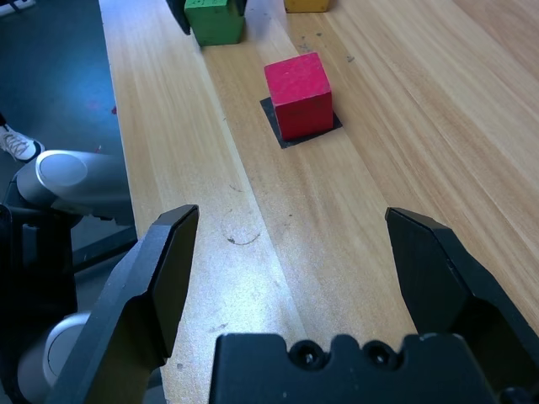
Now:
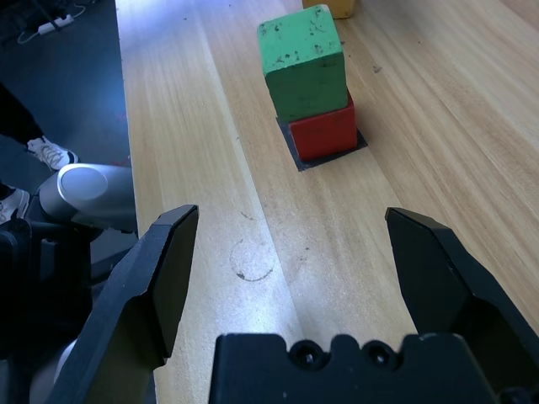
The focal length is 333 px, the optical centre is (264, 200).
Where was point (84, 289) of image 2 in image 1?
[67, 274]
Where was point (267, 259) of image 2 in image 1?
[255, 225]
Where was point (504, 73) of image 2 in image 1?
[457, 65]
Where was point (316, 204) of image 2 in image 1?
[297, 177]
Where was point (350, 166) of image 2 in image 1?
[327, 144]
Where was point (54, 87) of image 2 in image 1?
[16, 73]
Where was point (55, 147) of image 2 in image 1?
[19, 136]
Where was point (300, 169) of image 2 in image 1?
[282, 147]
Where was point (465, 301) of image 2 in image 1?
on the gripper
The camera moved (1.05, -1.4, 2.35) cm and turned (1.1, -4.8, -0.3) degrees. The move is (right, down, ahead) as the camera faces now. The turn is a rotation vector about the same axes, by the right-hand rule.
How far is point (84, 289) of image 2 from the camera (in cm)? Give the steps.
Same point in image 1: (67, 274)
Lens distortion: small
Corrected for the turn = (67, 274) rotated by (-1.1, 4.8, 0.3) degrees = (102, 276)
Disparity in x = 102 - 84 = 18 px
Pixels from centre = 102 - 264 = -162 px
Depth = (focal length * move right - pixels from centre * move ahead) / disparity = (333 * 1.05 - (-162) * 2.35) / 18 = (349.65 - (-380.7)) / 18 = 730.35 / 18 = 40.6 cm
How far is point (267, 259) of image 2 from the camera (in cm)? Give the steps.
Same point in image 1: (255, 225)
Lens distortion: small
Corrected for the turn = (255, 225) rotated by (-1.1, 4.8, 0.3) degrees = (283, 232)
Disparity in y = 232 - 259 = -27 px
Pixels from centre = 232 - 200 = 32 px
Depth = (focal length * move down - pixels from centre * move ahead) / disparity = (333 * (-1.4) - 32 * 2.35) / (-27) = (-466.2 - 75.2) / (-27) = -541.4 / (-27) = 20.1 cm
